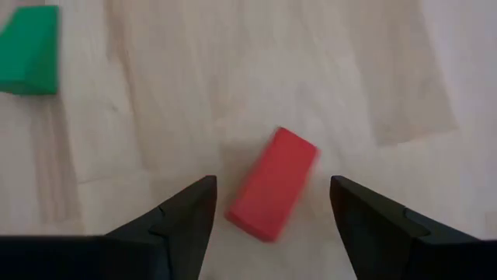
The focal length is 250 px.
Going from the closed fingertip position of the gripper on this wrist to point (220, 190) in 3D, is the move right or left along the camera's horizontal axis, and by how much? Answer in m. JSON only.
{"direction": "left", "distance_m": 0.028}

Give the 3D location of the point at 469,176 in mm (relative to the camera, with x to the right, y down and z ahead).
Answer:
(124, 20, 142)

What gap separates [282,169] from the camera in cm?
13.8

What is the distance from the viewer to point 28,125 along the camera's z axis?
0.159 m

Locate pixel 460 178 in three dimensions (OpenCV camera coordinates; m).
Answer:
(0.119, 0.021, 0.142)

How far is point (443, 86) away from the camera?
0.147 m

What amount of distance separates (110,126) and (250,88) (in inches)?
3.53

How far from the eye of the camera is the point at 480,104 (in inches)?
5.71

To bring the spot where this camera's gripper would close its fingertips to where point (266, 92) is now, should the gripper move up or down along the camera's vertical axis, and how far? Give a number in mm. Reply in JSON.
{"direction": "up", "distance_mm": 47}

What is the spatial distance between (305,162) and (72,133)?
144 millimetres

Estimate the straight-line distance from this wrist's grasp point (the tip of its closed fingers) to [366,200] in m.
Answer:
0.040

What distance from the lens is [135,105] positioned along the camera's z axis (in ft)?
0.513

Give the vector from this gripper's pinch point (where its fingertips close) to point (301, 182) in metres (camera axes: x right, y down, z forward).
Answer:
(0.018, 0.004, 0.029)

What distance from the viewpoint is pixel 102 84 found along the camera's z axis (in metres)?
0.158

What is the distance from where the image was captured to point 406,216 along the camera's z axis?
69mm

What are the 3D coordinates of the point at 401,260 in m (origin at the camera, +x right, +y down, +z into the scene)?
(0.038, 0.030, 0.064)

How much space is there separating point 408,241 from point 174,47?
6.06 inches

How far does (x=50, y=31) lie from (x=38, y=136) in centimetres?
6.8

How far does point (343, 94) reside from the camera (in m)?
0.150

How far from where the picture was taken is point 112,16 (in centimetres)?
16.2

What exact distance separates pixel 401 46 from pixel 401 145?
59 millimetres

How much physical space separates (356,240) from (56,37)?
0.205 m
